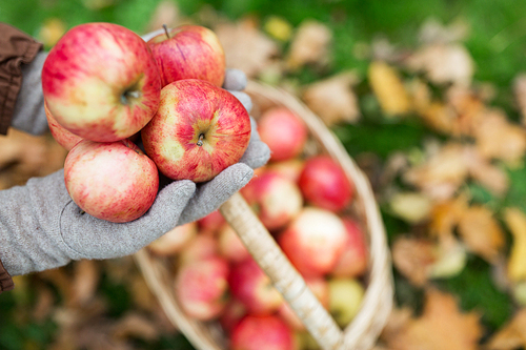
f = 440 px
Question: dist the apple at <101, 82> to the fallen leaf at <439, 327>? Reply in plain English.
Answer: A straight line from the apple at <101, 82> to the fallen leaf at <439, 327> would be 46.9 cm long.

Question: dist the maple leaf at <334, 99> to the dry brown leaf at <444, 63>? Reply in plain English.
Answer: A straight line from the maple leaf at <334, 99> to the dry brown leaf at <444, 63> would be 18.0 cm long.

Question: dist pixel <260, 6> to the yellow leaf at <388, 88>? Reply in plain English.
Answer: A straight line from pixel <260, 6> to the yellow leaf at <388, 88> would be 24.7 cm long.

